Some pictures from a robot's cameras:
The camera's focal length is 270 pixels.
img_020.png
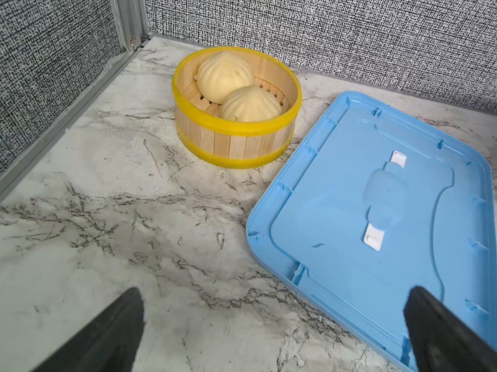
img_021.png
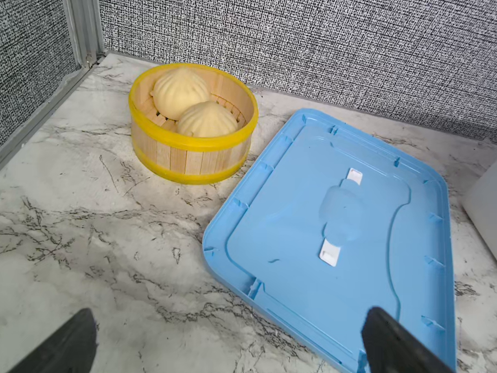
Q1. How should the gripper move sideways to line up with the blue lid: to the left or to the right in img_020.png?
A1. Right

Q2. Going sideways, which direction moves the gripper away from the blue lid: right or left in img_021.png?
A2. Left

